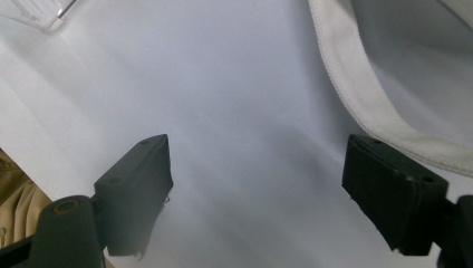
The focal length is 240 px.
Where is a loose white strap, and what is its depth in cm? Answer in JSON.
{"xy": [357, 84], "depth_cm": 11.9}
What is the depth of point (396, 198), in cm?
6.9
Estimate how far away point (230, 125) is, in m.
0.14
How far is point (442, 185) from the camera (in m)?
0.06
